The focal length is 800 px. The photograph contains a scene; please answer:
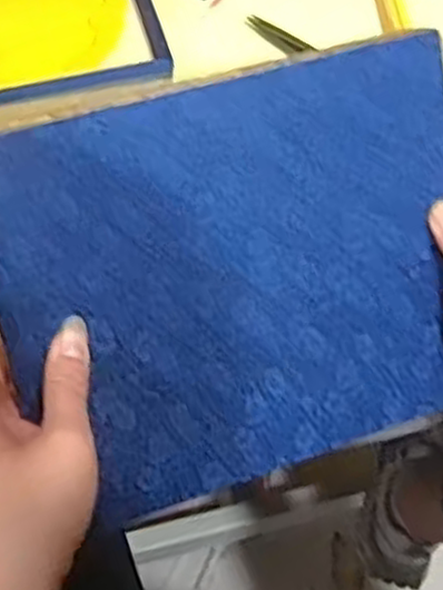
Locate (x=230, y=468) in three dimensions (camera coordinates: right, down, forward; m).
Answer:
(0.004, 0.087, 0.434)

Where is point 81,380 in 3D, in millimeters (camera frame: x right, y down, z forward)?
(-65, 38, 378)

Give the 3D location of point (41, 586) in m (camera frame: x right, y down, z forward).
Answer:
(-0.073, 0.115, 0.340)

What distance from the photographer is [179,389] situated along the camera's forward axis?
16.32 inches

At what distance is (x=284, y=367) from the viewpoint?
0.431 metres

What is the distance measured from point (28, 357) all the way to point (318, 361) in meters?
0.152

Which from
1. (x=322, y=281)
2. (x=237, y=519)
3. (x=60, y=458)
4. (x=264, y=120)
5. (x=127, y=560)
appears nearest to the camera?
(x=60, y=458)

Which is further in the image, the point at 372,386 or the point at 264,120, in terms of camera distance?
the point at 372,386

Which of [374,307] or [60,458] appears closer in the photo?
[60,458]

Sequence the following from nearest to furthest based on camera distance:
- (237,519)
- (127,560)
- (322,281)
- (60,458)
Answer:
(60,458), (322,281), (127,560), (237,519)

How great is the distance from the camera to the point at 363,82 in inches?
15.52

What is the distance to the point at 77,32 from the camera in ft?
1.984

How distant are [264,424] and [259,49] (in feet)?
1.096

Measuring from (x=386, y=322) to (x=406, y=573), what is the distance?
0.631m

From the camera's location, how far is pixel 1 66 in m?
0.588

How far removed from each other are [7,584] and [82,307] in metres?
0.120

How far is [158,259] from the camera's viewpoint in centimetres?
38.9

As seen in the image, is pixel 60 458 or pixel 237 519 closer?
pixel 60 458

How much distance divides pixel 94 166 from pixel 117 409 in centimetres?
12.3

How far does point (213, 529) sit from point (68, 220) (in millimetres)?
867

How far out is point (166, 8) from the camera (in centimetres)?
63.9

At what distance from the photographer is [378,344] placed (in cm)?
44.5

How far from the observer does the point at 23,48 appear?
1.958ft
